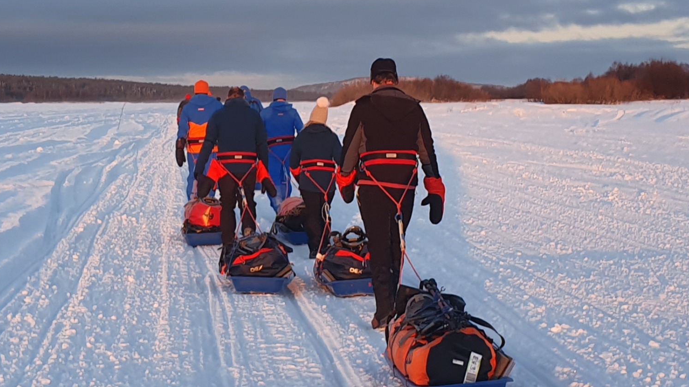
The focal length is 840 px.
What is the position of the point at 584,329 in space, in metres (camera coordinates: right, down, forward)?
(1.89, 1.08, 6.62)

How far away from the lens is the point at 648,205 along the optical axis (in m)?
11.8

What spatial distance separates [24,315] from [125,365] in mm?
1716

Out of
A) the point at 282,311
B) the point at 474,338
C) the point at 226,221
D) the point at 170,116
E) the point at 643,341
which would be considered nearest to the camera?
the point at 474,338

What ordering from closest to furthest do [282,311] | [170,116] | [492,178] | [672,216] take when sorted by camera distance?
[282,311]
[672,216]
[492,178]
[170,116]

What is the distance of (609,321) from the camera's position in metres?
6.82

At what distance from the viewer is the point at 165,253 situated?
997 cm

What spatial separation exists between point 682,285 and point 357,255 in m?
3.09

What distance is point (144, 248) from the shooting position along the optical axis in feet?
33.6

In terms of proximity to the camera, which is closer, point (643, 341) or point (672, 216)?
point (643, 341)

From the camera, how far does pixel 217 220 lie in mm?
10581

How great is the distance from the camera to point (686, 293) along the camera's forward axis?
301 inches

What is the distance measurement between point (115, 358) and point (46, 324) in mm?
1144

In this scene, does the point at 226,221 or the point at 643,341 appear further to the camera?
the point at 226,221

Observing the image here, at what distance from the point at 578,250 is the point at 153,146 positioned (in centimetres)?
1972

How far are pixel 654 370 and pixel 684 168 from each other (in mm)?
9178

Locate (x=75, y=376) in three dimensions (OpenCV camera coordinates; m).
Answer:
(-1.78, 1.21, 5.61)

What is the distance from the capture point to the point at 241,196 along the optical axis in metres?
9.66

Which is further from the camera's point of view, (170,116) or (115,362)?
(170,116)

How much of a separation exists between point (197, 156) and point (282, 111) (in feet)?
4.62

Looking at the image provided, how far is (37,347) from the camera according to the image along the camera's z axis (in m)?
6.21

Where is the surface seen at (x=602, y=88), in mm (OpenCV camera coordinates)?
(10116, -4134, 32693)

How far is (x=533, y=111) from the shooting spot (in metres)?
27.8
